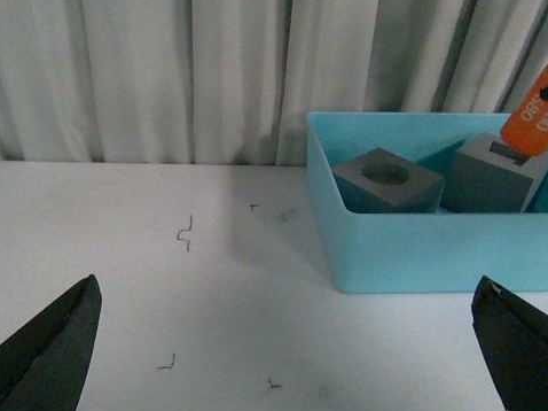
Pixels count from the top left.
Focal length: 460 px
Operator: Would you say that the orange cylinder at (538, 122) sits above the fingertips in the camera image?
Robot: Yes.
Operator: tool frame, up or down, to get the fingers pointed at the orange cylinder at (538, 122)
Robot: It's down in the gripper's frame.
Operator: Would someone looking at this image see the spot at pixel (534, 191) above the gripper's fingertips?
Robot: Yes.
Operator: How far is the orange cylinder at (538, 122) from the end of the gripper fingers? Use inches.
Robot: Close to 13.1 inches.
